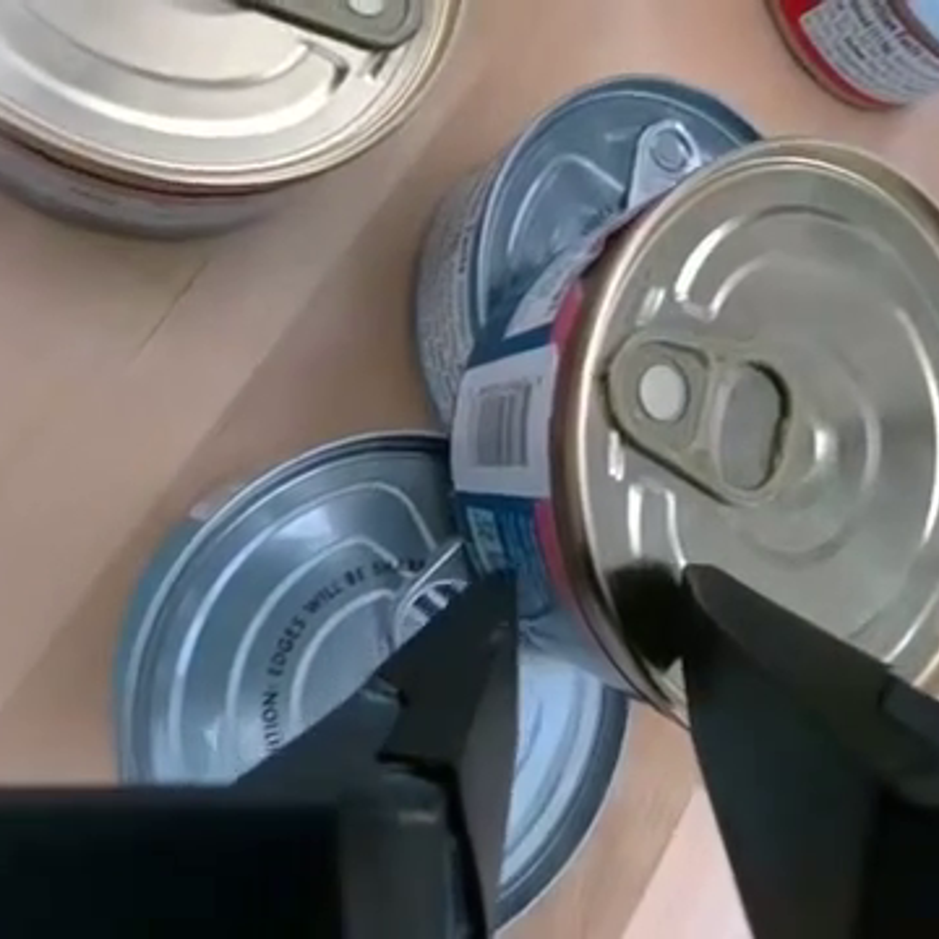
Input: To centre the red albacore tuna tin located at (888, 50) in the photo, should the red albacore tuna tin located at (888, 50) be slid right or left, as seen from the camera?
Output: Left.
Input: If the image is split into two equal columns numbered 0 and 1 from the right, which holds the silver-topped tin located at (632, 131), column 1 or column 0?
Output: Column 0.
